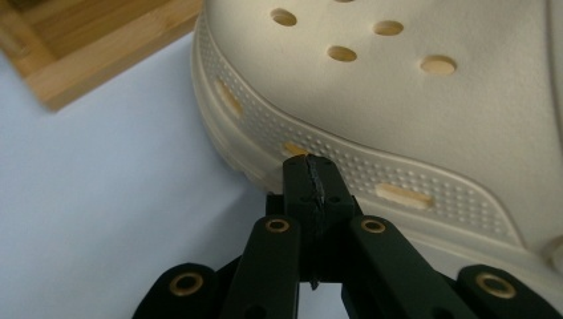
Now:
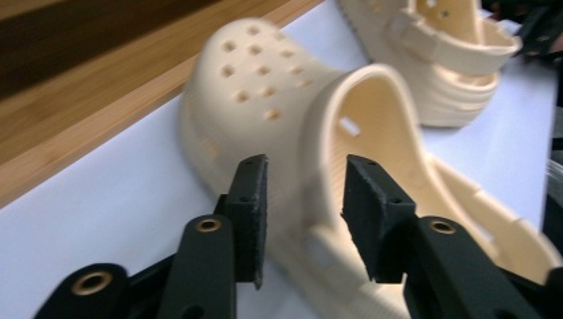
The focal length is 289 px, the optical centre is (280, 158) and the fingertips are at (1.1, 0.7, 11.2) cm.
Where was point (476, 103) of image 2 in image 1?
out of view
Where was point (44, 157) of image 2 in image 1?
[162, 20]
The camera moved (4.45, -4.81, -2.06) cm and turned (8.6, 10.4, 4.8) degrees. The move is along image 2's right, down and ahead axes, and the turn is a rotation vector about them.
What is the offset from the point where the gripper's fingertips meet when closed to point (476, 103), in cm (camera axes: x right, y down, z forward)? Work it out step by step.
In image 1: out of view, so can't triangulate
Depth: about 24.2 cm
Right of the camera: about 16.6 cm
Down from the camera: about -4.7 cm
Offset = (right, down, depth) - fingertips = (16.6, -4.7, 24.2) - (1.1, 0.7, 11.2) = (15.5, -5.4, 13.0) cm
If I closed now, would that point be between the fingertips? no
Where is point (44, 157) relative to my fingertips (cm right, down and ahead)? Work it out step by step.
In image 1: (162, 20)
Lens distortion: small
Without the rotation = (162, 20) rotated by (-8.6, -10.4, -4.8) degrees = (94, 72)
Disparity in y = 72 - 157 = -85 px
Pixels from centre = 72 - 158 = -86 px
Depth = (focal length * move down - pixels from centre * move ahead) / disparity = (289 * (-4.81) - (-86) * (-2.06)) / (-85) = (-1390.09 - 177.16) / (-85) = -1567.25 / (-85) = 18.4 cm
Right of the camera: about -15.2 cm
Down from the camera: about -0.1 cm
Offset = (right, down, depth) - fingertips = (-15.2, -0.1, 18.4) - (1.1, 0.7, 11.2) = (-16.3, -0.8, 7.2) cm
If I closed now, would that point be between the fingertips? no
